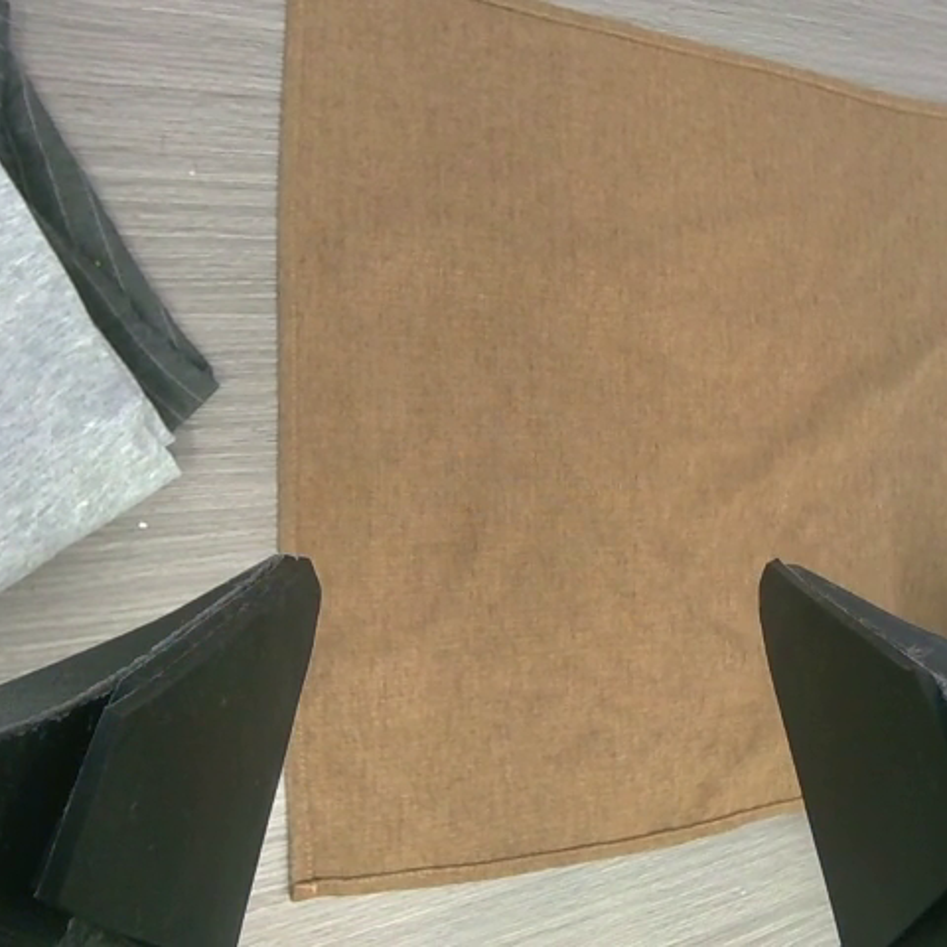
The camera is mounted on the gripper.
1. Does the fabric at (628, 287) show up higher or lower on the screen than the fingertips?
Higher.
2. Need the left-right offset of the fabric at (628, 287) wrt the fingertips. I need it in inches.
Right: 1.9 inches.
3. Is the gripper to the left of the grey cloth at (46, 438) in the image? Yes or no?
No.
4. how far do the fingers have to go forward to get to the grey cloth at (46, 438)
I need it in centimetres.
About 11.8 centimetres.
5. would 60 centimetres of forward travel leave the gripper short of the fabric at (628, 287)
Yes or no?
No.
